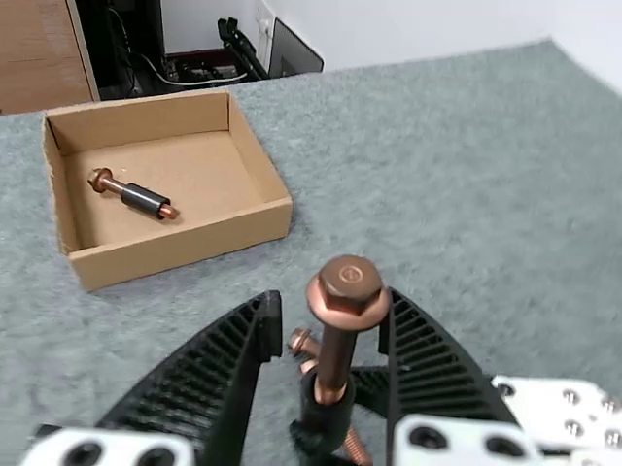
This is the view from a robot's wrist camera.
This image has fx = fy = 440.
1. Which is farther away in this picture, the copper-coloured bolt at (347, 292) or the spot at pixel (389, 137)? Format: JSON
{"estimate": "spot at pixel (389, 137)"}
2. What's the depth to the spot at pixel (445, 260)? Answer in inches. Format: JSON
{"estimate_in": 14}
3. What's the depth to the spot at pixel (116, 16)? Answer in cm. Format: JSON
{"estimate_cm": 139}
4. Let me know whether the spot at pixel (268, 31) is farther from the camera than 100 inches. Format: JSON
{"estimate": false}
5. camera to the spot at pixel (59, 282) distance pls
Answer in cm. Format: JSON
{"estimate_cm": 33}
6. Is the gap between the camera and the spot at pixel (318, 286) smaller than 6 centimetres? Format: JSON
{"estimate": false}
